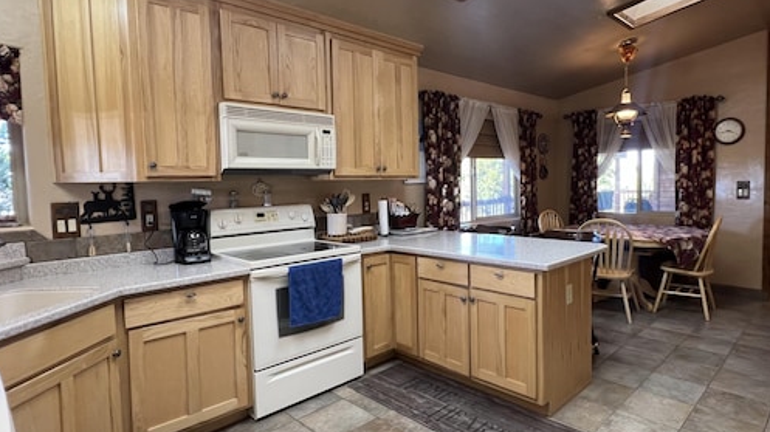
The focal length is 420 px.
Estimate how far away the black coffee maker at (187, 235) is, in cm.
229.1
